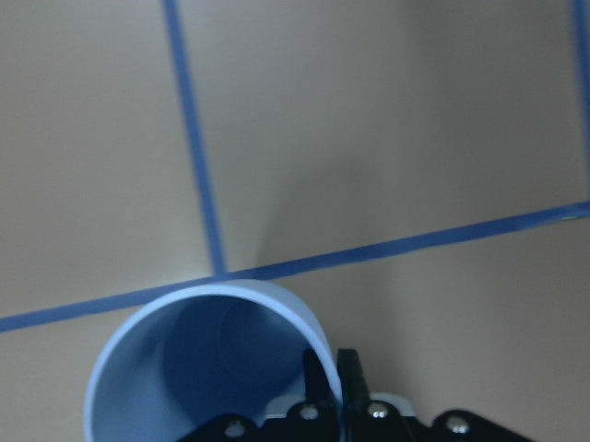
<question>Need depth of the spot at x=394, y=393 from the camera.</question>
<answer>288 mm</answer>
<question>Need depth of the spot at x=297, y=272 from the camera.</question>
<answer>288 mm</answer>
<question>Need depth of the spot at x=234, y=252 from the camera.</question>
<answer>291 mm</answer>
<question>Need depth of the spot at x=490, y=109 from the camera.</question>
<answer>275 mm</answer>
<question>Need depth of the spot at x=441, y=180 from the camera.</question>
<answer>280 mm</answer>
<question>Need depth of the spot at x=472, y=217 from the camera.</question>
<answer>280 mm</answer>
